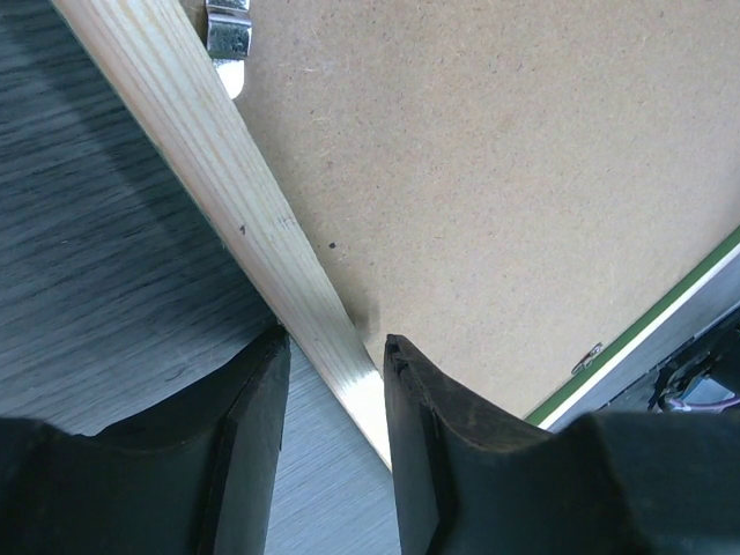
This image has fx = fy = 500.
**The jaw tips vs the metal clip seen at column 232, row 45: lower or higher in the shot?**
lower

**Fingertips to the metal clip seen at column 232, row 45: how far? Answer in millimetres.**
85 mm

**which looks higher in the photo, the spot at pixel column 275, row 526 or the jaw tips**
the jaw tips

